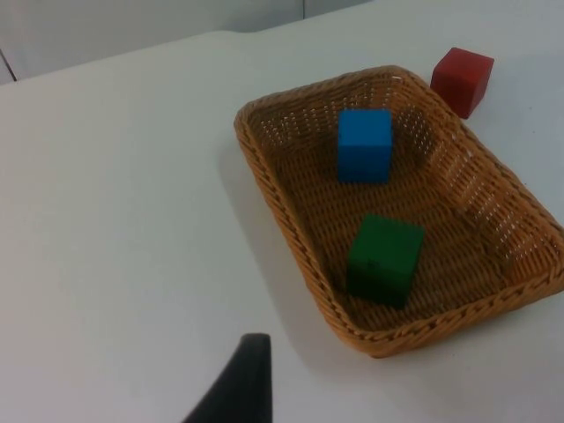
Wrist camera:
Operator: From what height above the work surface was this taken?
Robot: 39.2 cm
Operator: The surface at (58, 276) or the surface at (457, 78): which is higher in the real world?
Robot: the surface at (457, 78)
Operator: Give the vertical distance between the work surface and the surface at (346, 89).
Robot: 5.6 cm
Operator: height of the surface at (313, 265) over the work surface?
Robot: 6.3 cm
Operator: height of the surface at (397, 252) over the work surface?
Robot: 6.3 cm
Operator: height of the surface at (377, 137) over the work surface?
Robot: 6.2 cm
